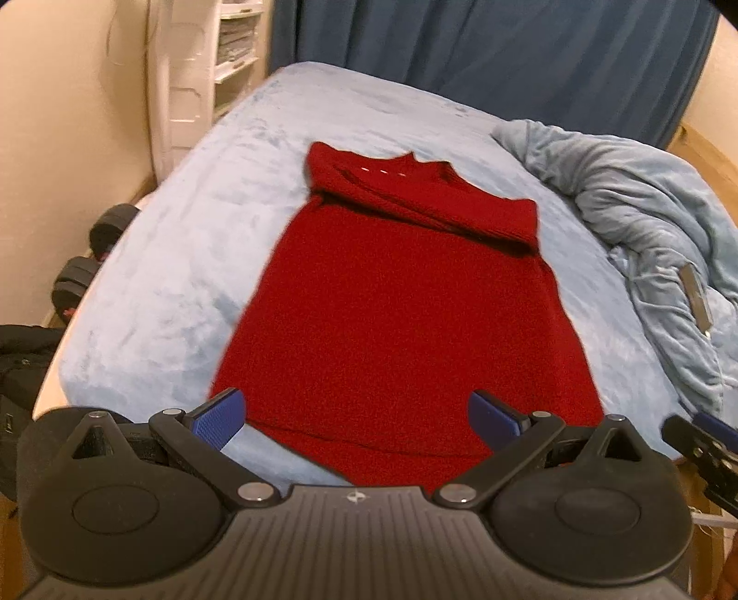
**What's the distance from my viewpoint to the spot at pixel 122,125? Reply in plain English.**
Around 78.6 cm.

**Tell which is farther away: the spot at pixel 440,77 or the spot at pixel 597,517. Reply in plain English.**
The spot at pixel 440,77 is the farther one.

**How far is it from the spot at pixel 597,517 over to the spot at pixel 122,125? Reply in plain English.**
Estimated: 125.3 cm.

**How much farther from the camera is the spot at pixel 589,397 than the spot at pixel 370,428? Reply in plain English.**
The spot at pixel 589,397 sits 8.7 cm further back.

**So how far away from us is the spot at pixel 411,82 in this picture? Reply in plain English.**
Roughly 127.0 cm.

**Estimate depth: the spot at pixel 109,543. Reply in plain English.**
Close to 3.5 cm.

